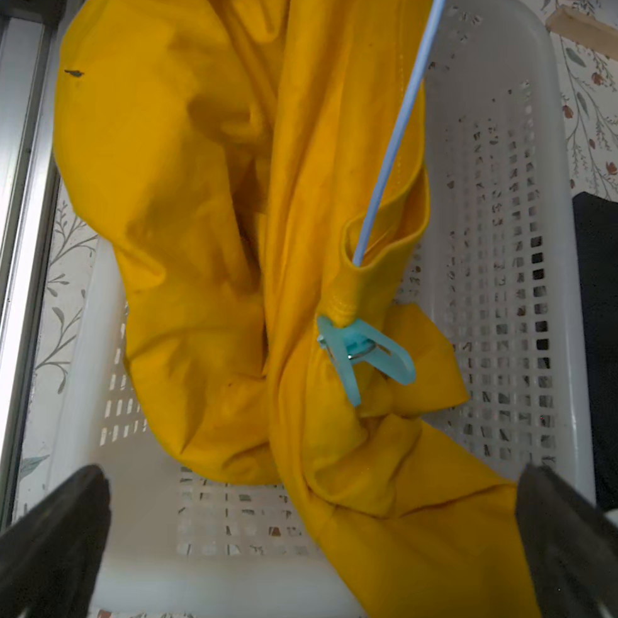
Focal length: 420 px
Question: Is the gripper going to be short of the teal clothespin located at column 365, row 353 even after moving 3 centimetres in the direction it points? Reply YES or NO.
Answer: YES

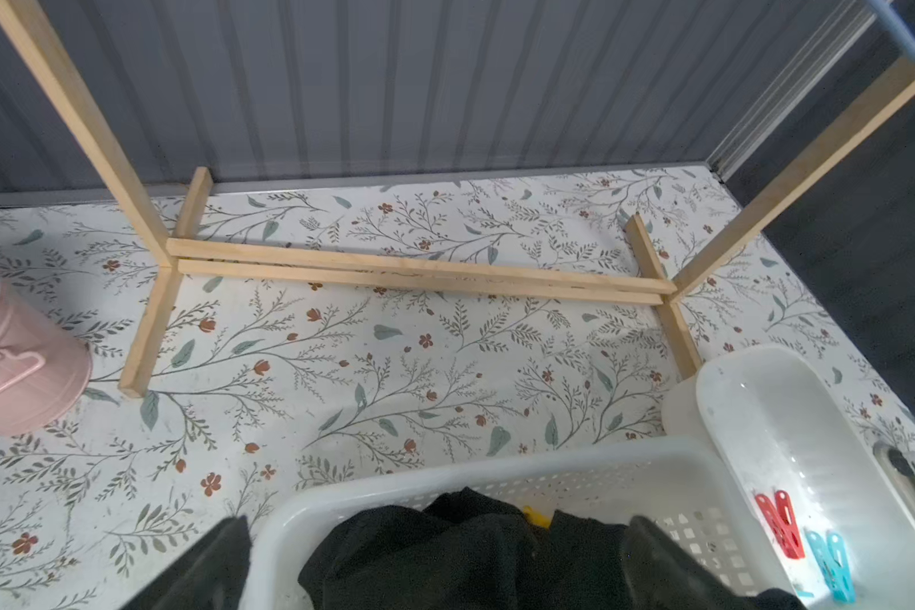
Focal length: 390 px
Question: Is the gripper going to be short of the black t-shirt located at column 447, row 568 even after moving 10 centimetres in the direction it points? Reply YES or NO.
Answer: NO

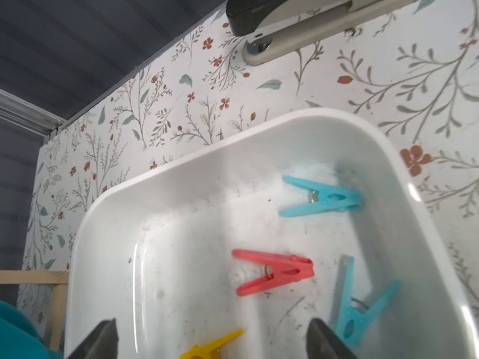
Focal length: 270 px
Question: Is the gripper going to be short of the shallow white plastic tray located at column 240, row 137 even after moving 15 centimetres in the direction it points? Reply YES or NO.
Answer: NO

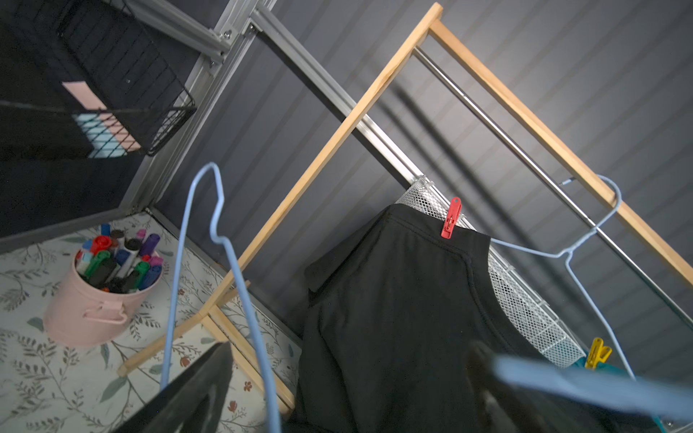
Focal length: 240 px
Question: Is the gripper going to be short of the red clothespin even after moving 16 centimetres in the direction it points? Reply YES or NO.
Answer: YES

